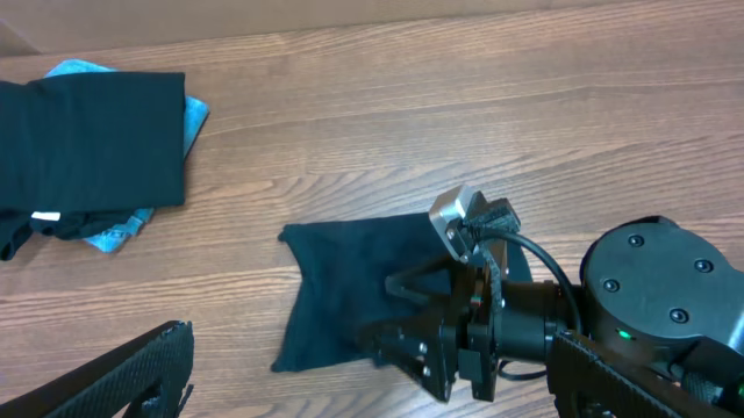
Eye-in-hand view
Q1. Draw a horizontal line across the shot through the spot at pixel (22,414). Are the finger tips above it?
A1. yes

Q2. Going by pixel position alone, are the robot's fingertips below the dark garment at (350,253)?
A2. yes

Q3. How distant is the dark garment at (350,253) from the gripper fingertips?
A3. 39.6 centimeters

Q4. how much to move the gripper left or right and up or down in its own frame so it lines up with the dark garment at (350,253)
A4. 3.0 centimeters to the left, 19.4 centimeters down

